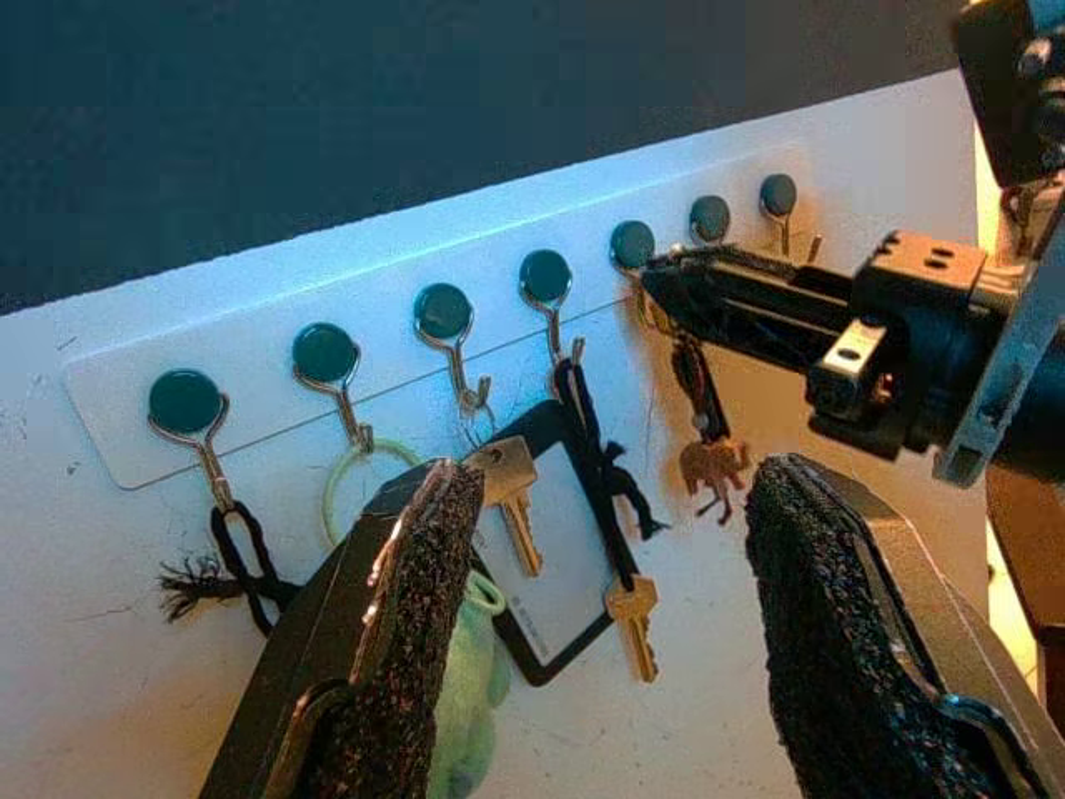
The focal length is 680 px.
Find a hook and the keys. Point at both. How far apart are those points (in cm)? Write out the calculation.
Hook: pixel (633, 250), depth ≈ 27.0 cm
Keys: pixel (633, 605), depth ≈ 28.3 cm
Offset in the image plane ≈ 14.6 cm
Depth offset = 28.3 − 27.0 = 1.3 cm
Total distance = √(offset in the image plane² + depth offset²) = √(14.6² + 1.3²) = 14.7 cm
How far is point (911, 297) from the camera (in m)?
0.182
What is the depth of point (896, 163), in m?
0.346
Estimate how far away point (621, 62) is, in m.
0.268
